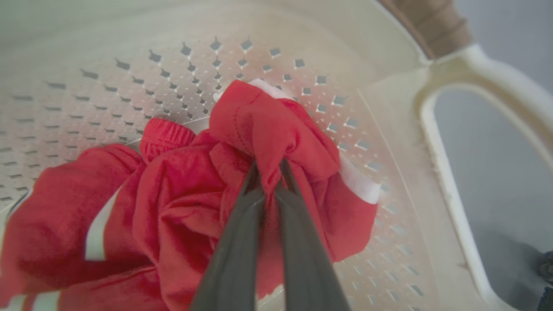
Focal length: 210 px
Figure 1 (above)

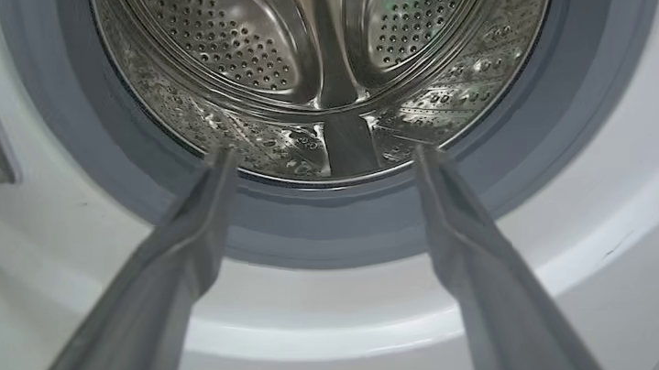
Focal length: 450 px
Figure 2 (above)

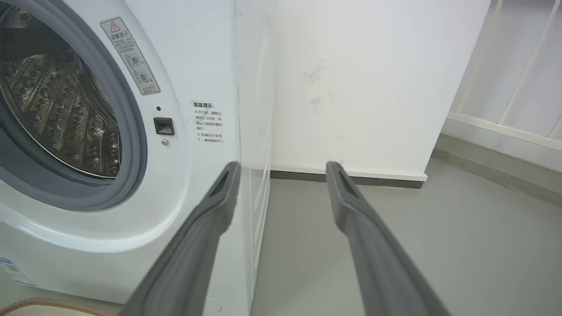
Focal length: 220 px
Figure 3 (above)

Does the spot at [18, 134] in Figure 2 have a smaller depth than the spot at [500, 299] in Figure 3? yes
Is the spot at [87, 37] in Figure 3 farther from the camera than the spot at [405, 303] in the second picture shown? no
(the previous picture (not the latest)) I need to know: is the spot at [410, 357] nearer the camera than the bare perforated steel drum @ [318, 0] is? yes
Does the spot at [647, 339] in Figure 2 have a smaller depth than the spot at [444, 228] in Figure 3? yes
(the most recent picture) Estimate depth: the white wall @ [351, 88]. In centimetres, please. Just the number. 80.9
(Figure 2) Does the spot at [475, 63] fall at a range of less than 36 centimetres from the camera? no
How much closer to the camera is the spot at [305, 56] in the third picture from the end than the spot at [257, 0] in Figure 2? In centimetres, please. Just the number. 49.0
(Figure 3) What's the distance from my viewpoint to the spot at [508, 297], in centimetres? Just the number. 54.6
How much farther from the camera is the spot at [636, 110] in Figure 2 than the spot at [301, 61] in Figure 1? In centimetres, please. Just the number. 17.1
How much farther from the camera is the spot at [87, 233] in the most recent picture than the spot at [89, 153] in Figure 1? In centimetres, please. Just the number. 24.9
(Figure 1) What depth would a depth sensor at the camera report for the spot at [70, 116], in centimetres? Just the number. 10.7
